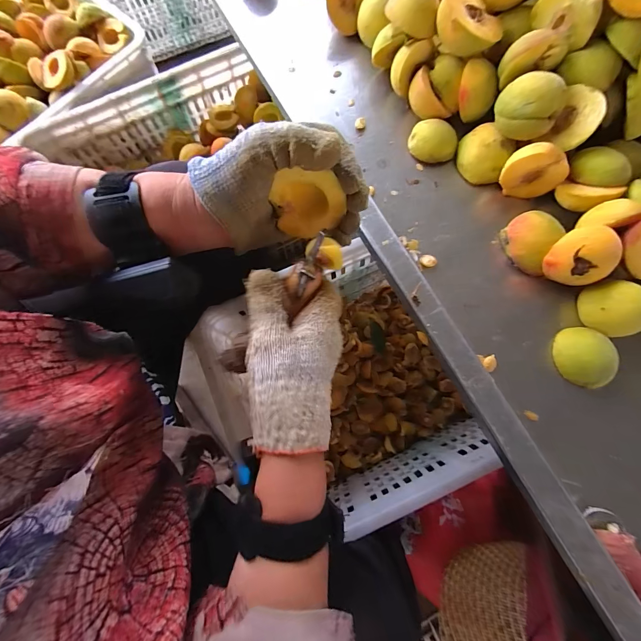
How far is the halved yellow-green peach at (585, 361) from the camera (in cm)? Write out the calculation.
Edges: (551, 358), (619, 358)
Actual span: about 6.7 cm
Span in pixels = 619 - 551 = 68 px
Focal length: about 340 px
Distance from the camera = focal length * actual span / span in pixels = 340 * 6.7 / 68 = 33.5 cm
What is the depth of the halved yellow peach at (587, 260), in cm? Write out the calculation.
Edges: (544, 256), (622, 256)
Actual span: about 7.6 cm
Span in pixels = 622 - 544 = 78 px
Distance from the camera = focal length * actual span / span in pixels = 340 * 7.6 / 78 = 33.1 cm
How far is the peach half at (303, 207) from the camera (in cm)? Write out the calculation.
Edges: (269, 201), (347, 201)
Actual span: about 5.8 cm
Span in pixels = 347 - 269 = 78 px
Distance from the camera = focal length * actual span / span in pixels = 340 * 5.8 / 78 = 25.3 cm
